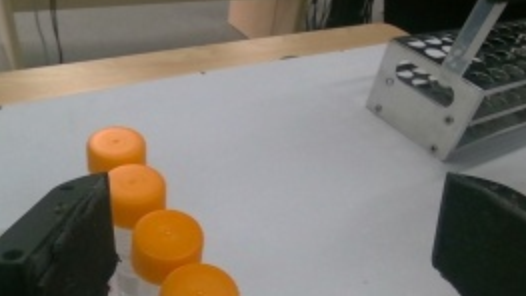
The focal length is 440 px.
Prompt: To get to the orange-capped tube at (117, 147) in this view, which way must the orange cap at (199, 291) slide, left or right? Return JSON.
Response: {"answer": "left"}

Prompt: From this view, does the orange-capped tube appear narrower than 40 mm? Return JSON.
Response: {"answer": true}

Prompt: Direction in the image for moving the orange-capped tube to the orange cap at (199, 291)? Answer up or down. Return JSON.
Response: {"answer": "down"}

